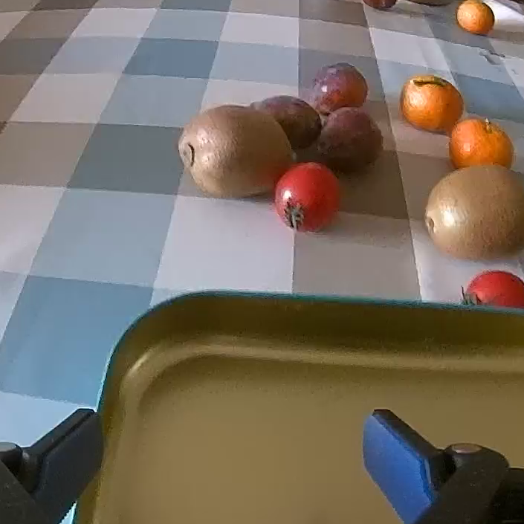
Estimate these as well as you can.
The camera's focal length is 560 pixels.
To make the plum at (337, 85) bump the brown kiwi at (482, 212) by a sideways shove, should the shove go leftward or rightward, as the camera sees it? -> Rightward
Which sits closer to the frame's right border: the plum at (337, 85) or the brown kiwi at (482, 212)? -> The brown kiwi
